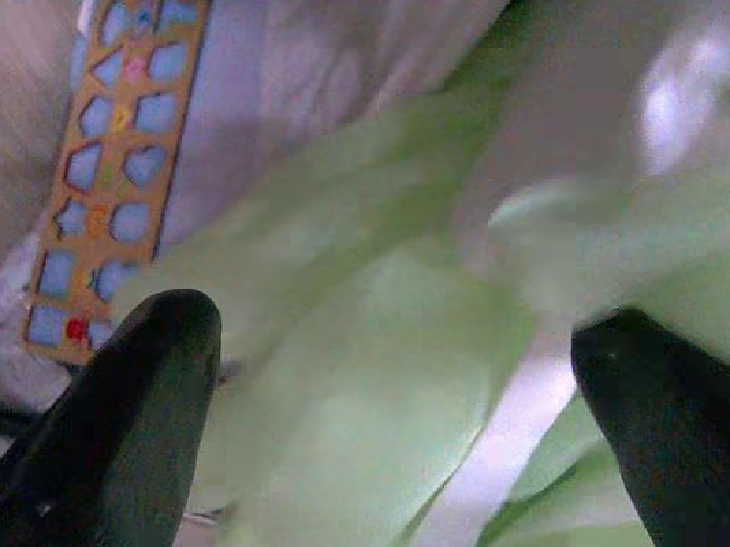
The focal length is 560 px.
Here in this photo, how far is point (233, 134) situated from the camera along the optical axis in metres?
0.341

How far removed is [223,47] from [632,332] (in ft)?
1.102

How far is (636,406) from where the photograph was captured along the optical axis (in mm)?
83

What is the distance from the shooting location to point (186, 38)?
36.4 cm

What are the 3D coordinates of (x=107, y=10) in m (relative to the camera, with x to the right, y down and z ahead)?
(-0.182, -0.185, 0.394)

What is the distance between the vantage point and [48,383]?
367 mm

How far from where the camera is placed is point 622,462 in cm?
8.8

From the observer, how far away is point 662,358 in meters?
0.077

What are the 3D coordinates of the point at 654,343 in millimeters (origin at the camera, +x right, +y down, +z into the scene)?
(42, 10, 80)

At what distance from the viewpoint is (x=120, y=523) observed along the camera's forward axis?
62 mm

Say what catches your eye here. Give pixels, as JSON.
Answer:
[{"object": "green fabric", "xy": [358, 410]}]

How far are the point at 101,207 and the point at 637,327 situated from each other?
1.160ft

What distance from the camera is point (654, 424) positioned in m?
0.078

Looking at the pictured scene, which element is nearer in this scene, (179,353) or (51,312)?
(179,353)

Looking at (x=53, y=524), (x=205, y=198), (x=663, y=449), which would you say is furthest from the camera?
(x=205, y=198)

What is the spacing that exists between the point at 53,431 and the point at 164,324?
23 millimetres
